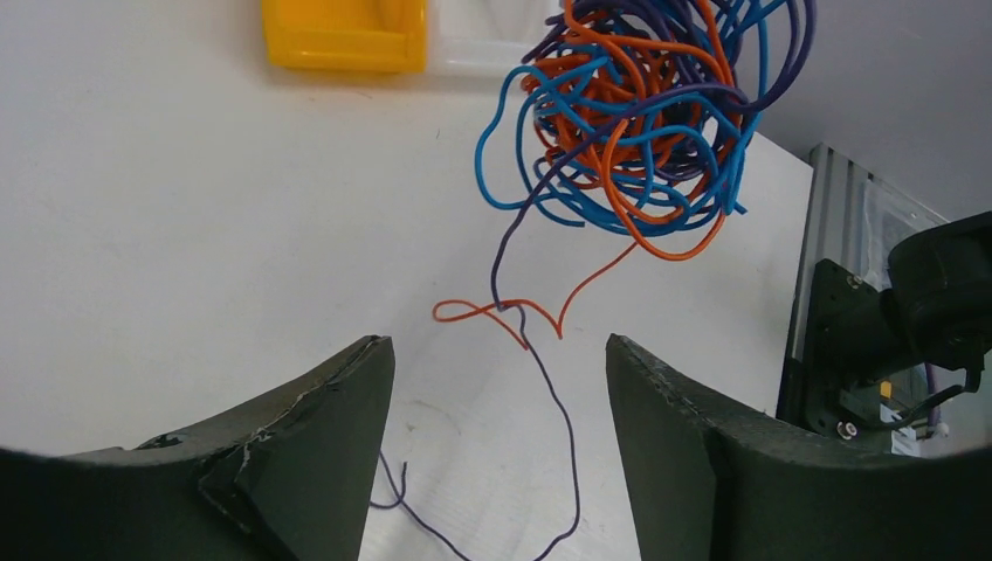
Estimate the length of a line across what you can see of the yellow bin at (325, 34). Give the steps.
Physical size: about 12.2 cm
Opposite edges: (266, 36), (426, 36)
Apparent size = 426 - 266 = 160 px
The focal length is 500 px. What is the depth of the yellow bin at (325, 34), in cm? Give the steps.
Distance = focal length * physical size / apparent size = 500 * 12.2 / 160 = 38.1 cm
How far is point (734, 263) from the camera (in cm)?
45.7
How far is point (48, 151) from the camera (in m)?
0.31
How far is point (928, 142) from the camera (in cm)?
57.1
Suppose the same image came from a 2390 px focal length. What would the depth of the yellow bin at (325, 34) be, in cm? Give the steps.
Distance = focal length * physical size / apparent size = 2390 * 12.2 / 160 = 182.2 cm
